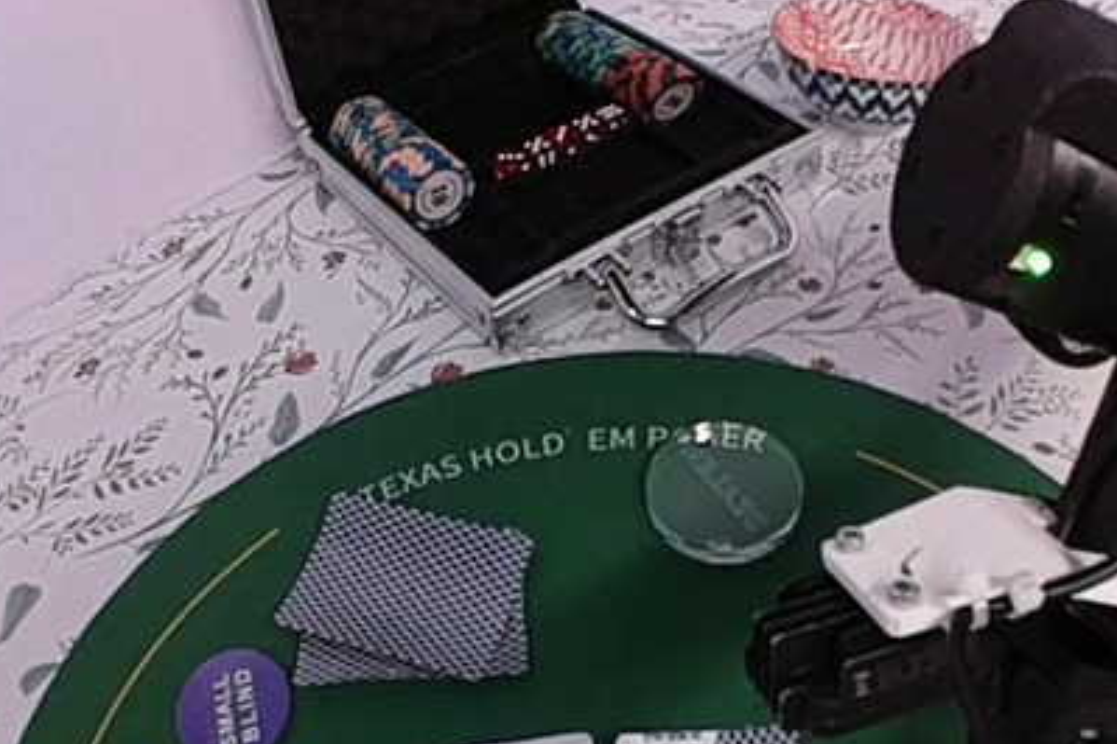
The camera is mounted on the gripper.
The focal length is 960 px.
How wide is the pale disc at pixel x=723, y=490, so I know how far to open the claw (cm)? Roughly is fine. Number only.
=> 6
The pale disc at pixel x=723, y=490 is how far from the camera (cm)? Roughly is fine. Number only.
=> 36
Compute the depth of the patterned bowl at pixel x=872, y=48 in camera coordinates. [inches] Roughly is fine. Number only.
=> 20
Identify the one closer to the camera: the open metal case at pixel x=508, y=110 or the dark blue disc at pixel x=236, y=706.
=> dark blue disc
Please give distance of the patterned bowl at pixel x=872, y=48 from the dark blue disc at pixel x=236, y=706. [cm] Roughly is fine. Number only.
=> 50
